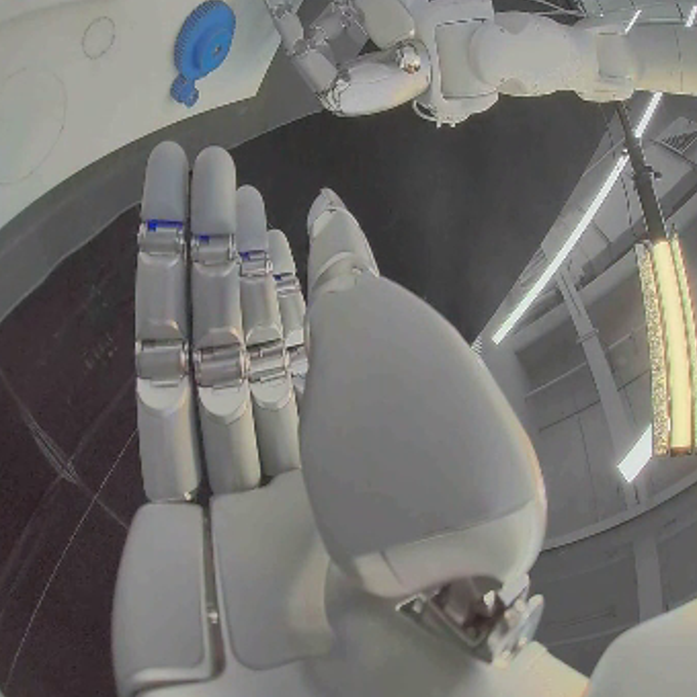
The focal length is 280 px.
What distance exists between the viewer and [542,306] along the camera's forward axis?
2510 millimetres

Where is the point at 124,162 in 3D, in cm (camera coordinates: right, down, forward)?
(-21.2, -12.9, 18.1)

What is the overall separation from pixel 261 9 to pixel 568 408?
108.70 inches

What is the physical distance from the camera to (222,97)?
246mm

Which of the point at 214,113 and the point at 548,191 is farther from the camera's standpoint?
the point at 548,191

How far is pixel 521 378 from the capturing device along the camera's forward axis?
2.501 m

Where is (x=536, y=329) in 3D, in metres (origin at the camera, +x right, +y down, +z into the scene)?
(1.939, -0.104, 2.469)

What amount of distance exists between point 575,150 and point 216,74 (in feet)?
4.479

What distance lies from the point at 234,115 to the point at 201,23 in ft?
0.624

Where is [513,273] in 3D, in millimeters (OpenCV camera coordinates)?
(802, -269, 1172)

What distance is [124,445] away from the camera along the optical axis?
544 mm

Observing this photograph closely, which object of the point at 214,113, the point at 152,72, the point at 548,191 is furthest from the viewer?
the point at 548,191

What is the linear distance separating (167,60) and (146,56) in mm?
24

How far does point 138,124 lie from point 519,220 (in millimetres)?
1323

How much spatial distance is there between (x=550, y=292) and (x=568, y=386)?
859mm

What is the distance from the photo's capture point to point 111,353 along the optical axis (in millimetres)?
551

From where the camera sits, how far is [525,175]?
0.924m

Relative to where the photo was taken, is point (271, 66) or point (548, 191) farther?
point (548, 191)

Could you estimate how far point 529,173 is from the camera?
0.917 m

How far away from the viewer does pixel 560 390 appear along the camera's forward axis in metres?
2.083

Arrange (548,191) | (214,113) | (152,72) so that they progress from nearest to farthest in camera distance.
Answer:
(152,72) < (214,113) < (548,191)

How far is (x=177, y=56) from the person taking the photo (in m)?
0.141
